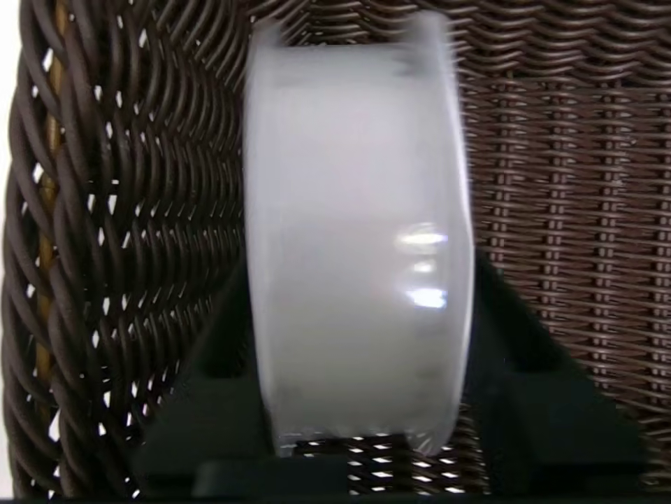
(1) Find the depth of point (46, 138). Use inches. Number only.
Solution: 3.6
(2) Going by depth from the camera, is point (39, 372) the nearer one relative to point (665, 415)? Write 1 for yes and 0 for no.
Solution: 1
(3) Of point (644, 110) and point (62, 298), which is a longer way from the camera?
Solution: point (644, 110)
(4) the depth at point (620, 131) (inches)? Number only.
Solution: 7.5
